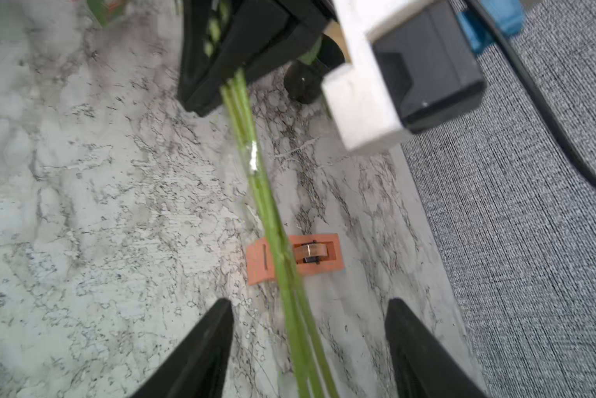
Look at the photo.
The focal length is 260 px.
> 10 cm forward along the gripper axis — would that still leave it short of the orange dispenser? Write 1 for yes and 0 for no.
1
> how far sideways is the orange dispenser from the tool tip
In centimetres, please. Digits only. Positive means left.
-0.4
